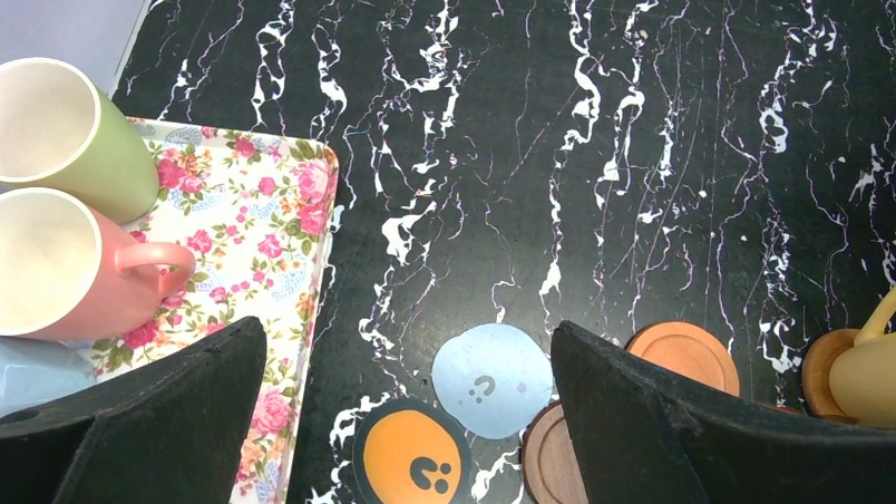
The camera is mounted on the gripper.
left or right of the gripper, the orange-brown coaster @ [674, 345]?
right
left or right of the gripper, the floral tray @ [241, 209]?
left
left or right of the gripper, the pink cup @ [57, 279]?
left
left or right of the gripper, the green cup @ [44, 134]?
left
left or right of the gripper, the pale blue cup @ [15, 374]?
left
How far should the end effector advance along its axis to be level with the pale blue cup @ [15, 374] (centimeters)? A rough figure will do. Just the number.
4
